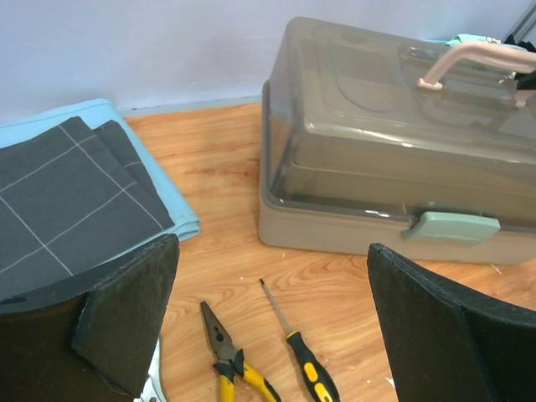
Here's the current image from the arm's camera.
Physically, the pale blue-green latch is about 92 mm in length.
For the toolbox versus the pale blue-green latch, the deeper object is the pale blue-green latch.
